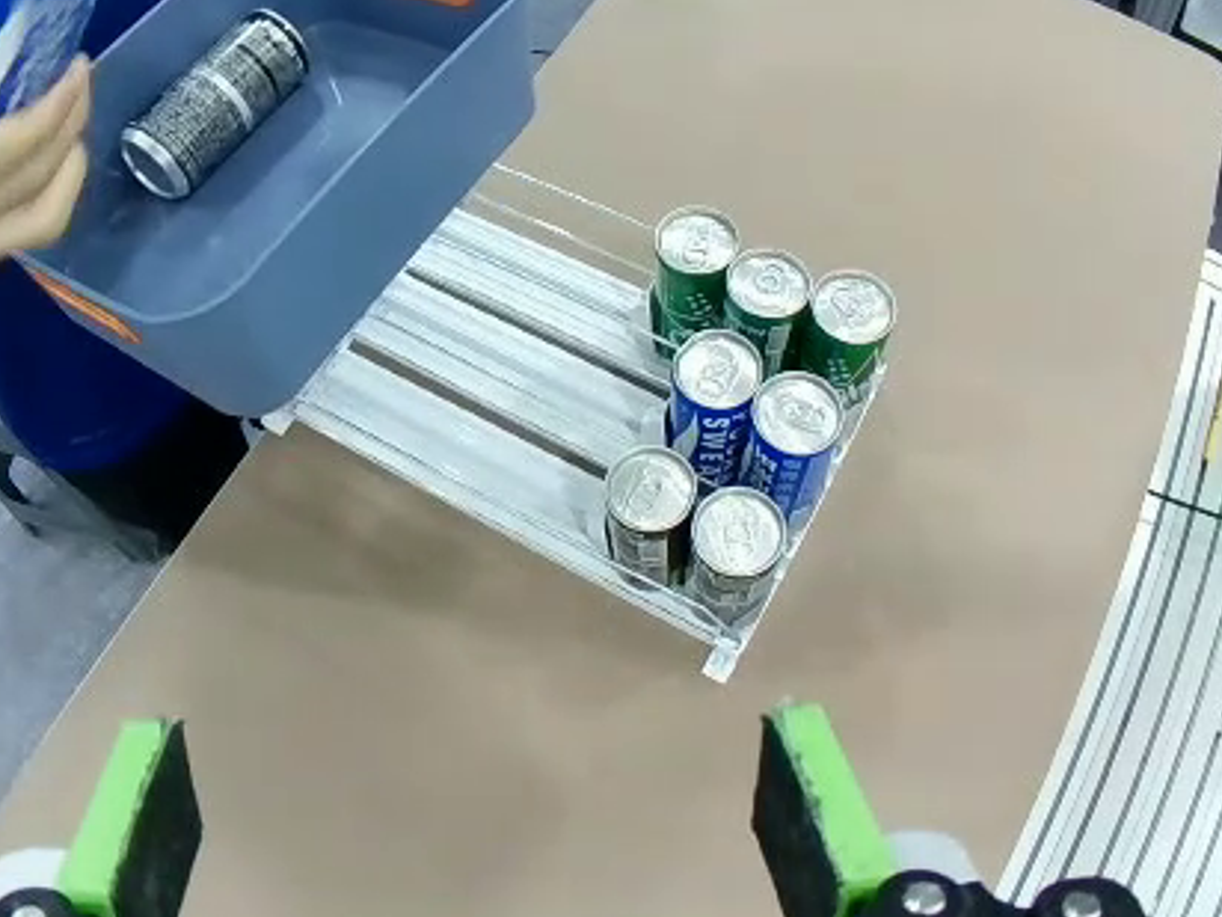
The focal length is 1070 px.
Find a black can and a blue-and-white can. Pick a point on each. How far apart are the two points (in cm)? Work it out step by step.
Black can: at (173, 146), depth ≈ 54.8 cm
Blue-and-white can: at (793, 408), depth ≈ 57.7 cm
Offset in the image plane ≈ 36.6 cm
Depth offset = 57.7 − 54.8 = 2.9 cm
Total distance = √(offset in the image plane² + depth offset²) = √(36.6² + 2.9²) = 36.7 cm
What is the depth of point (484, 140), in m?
0.541
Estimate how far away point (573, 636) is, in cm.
68.1
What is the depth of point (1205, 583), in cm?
74.2
